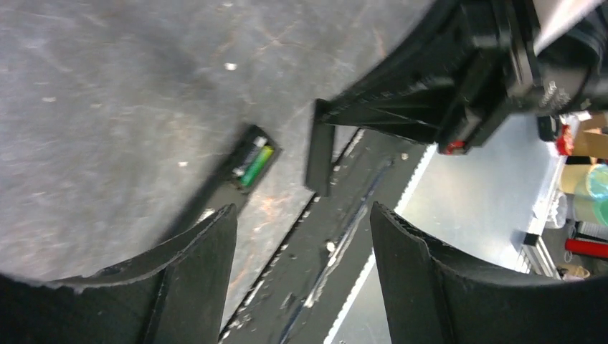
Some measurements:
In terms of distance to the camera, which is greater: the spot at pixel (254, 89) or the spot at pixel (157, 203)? the spot at pixel (254, 89)
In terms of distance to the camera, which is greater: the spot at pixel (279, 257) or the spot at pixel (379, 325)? the spot at pixel (379, 325)
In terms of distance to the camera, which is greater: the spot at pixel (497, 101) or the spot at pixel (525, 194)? the spot at pixel (525, 194)
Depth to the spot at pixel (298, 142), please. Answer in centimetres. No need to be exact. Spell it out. thirty-three centimetres
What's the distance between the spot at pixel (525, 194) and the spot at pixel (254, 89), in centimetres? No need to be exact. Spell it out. sixty-six centimetres
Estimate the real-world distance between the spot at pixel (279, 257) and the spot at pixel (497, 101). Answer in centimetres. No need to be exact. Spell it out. twenty-four centimetres
